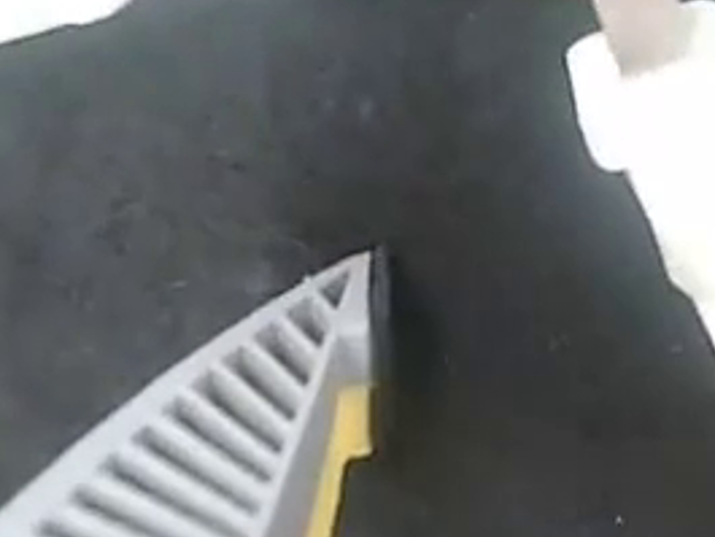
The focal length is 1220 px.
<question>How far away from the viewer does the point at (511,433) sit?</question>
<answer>13.2 cm</answer>
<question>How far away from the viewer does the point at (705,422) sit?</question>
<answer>13.0 cm</answer>
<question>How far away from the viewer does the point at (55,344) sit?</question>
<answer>13.3 cm</answer>
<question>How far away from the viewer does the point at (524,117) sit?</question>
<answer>12.4 cm</answer>
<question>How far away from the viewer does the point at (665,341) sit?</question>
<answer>12.8 cm</answer>
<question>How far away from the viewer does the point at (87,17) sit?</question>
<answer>11.9 cm</answer>
